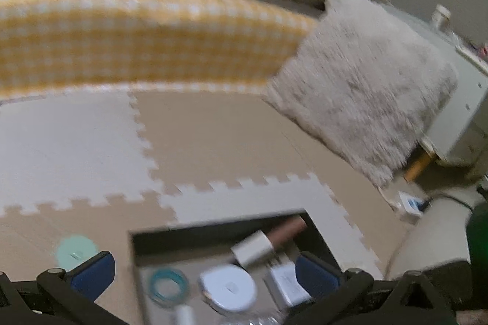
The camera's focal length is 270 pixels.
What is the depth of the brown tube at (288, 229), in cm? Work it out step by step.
Real size ≈ 4.6 cm
Opposite edges: (269, 242), (303, 220)
Size in the image = √((303 − 269)² + (242 − 220)²) = 40 px
Depth = focal length × real size ÷ size in the image = 270 × 4.6 ÷ 40 = 31.1 cm
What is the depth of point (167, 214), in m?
0.345
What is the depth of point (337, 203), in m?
0.436
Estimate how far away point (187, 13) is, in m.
0.431
